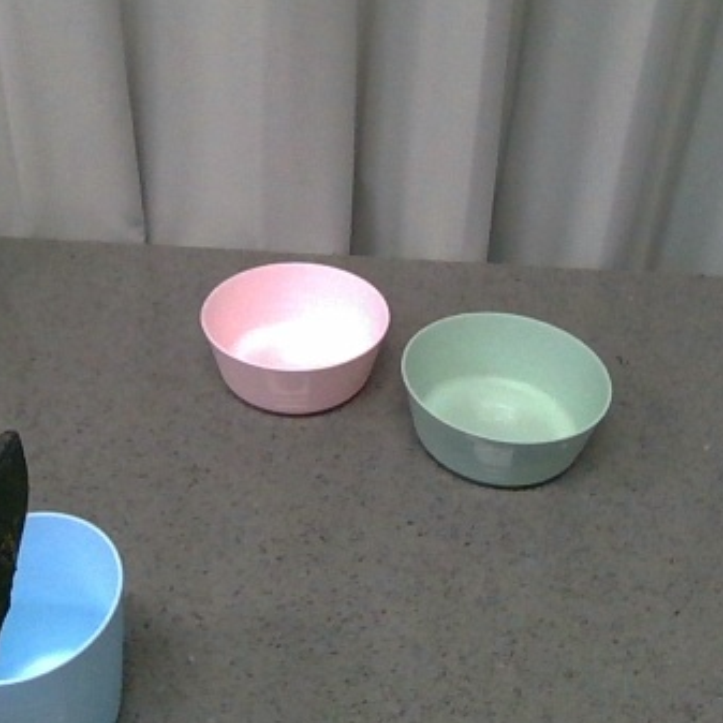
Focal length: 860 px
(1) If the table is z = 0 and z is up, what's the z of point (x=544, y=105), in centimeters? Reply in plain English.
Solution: Point (x=544, y=105) is 12.1 centimetres above the table.
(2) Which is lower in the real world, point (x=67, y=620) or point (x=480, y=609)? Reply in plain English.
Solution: Of point (x=67, y=620) and point (x=480, y=609), point (x=480, y=609) is lower.
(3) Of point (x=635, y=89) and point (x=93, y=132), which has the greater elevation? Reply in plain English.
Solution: Of point (x=635, y=89) and point (x=93, y=132), point (x=635, y=89) is higher.
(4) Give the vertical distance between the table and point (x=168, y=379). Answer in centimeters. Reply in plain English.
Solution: Relative to the table, the height of point (x=168, y=379) is 0.0 centimetres.
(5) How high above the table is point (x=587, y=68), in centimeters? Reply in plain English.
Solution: Relative to the table, the height of point (x=587, y=68) is 15.2 centimetres.
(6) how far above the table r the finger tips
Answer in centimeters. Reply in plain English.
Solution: The tool tip's height over the table is 27.6 centimetres.
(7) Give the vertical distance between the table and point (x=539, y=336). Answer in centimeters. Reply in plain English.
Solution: Measured up from the table, point (x=539, y=336) is at 4.1 centimetres.
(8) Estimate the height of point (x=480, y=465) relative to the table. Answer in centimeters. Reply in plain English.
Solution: Measured up from the table, point (x=480, y=465) is at 2.1 centimetres.
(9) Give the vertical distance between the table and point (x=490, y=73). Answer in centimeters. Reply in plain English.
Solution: Point (x=490, y=73) is 15.6 centimetres above the table.
